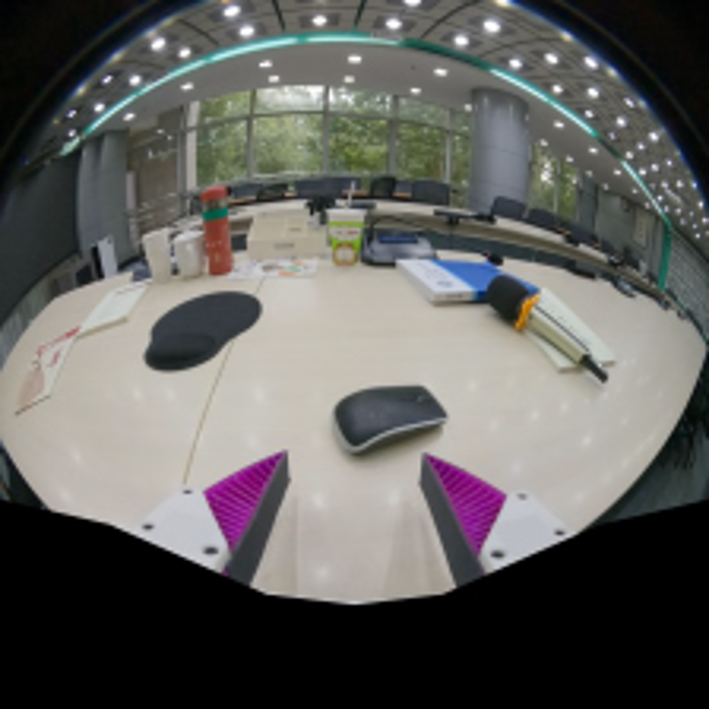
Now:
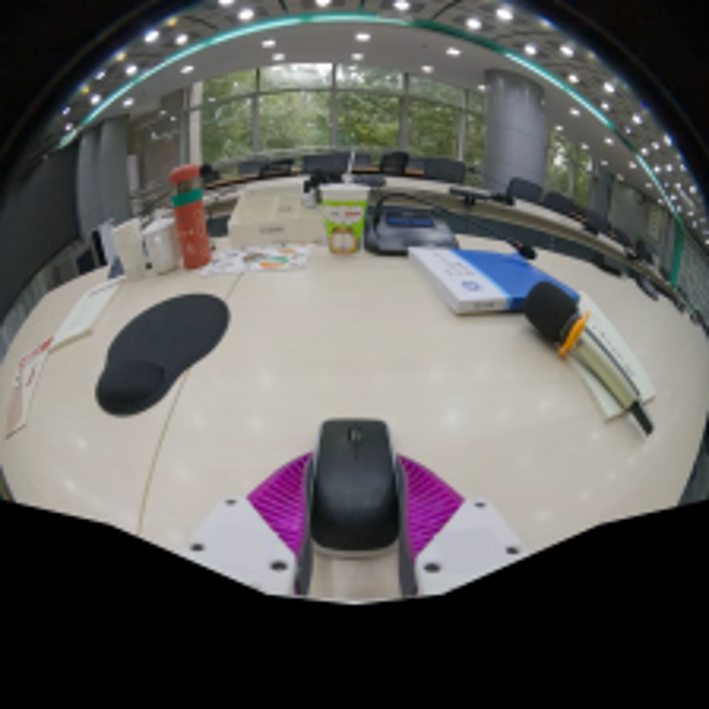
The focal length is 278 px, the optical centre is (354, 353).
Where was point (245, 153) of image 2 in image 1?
[237, 176]
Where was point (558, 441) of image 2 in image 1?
[514, 379]
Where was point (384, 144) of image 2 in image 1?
[373, 167]
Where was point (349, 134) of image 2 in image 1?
[339, 157]
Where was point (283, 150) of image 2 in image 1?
[274, 174]
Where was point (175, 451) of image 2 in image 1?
[231, 386]
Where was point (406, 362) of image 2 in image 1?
[397, 331]
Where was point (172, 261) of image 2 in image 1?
[198, 267]
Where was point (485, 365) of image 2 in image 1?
[455, 334]
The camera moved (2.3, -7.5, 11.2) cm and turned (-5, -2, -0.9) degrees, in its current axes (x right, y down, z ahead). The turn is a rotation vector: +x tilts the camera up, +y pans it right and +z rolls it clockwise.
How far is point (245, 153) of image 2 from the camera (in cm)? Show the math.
Same point in image 1: (237, 176)
Lens distortion: too large to triangulate
Depth by eye ≈ 364.3 cm
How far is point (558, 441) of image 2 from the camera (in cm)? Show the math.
Same point in image 1: (514, 379)
Lens distortion: too large to triangulate
Depth by eye ≈ 20.4 cm
